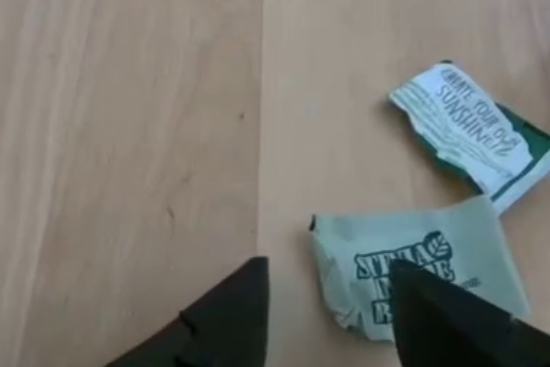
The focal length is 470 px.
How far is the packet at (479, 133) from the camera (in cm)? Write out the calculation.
True span ~ 4.8 cm
Edges: (413, 78), (536, 181)
Span in pixels = sqrt((536 - 413)**2 + (181 - 78)**2) = 160 px
Depth = focal length * true span / span in pixels = 470 * 4.8 / 160 = 14.1 cm
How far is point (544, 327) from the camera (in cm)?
13.7
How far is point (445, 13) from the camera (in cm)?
17.1
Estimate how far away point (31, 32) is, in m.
0.111
